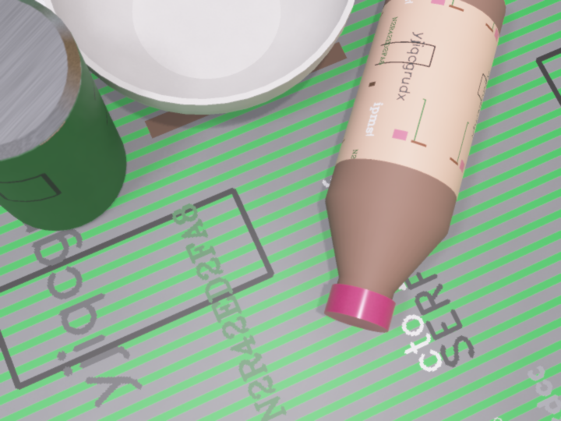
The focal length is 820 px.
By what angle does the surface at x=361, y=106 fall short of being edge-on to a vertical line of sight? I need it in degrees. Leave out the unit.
28
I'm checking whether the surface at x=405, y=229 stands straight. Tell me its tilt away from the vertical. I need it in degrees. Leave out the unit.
59
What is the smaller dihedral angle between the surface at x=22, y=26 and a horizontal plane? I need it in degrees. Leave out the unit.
0
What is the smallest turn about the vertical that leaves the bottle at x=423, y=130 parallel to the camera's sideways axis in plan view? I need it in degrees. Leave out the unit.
73
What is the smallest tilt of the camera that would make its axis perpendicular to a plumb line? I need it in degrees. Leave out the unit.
76
